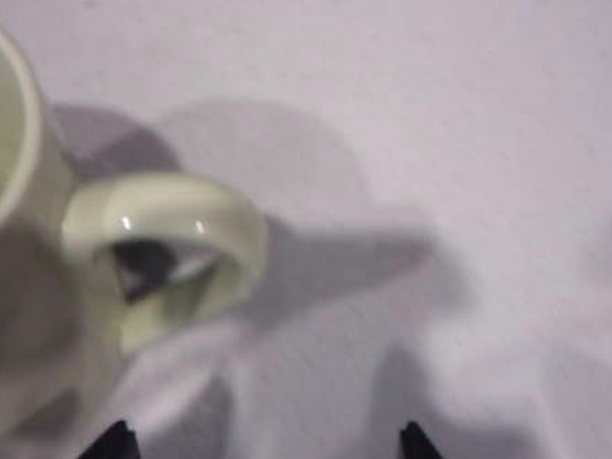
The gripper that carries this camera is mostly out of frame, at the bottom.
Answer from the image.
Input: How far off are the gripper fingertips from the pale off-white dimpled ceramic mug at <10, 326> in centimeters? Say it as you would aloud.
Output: Five centimetres.
